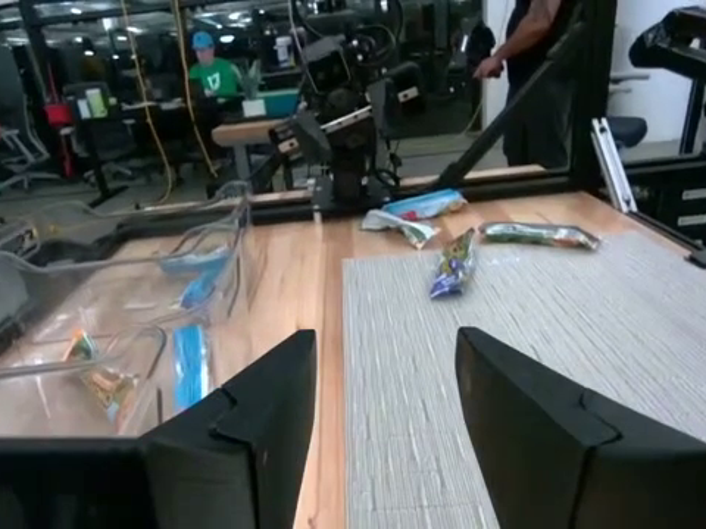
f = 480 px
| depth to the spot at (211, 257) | 21.3 inches |
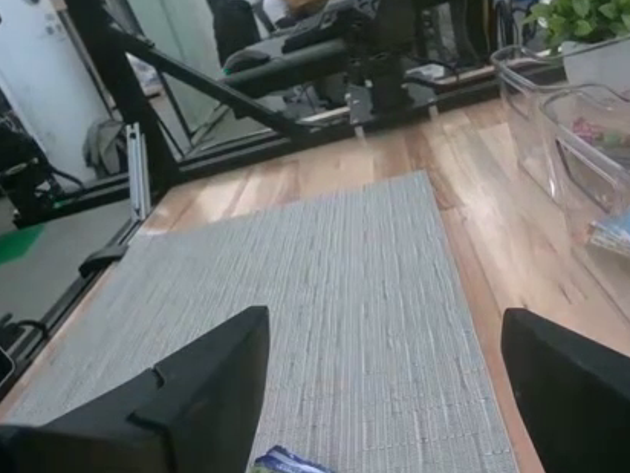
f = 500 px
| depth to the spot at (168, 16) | 156.5 inches |
